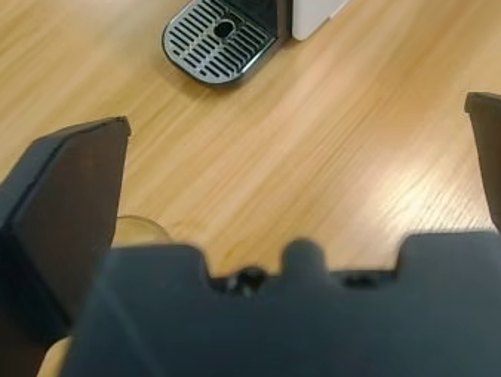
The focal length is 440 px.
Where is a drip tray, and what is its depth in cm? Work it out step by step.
Location: (214, 43)
Edge pixels: (175, 16), (252, 69)
Span in the image = √((252 - 175)² + (69 - 16)²) = 93 px
True span ≈ 8.4 cm
Distance from the camera = focal length × true span / span in the image = 440 × 8.4 / 93 = 39.7 cm
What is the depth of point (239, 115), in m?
0.387
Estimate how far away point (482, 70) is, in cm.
40.8
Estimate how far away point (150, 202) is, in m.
0.359
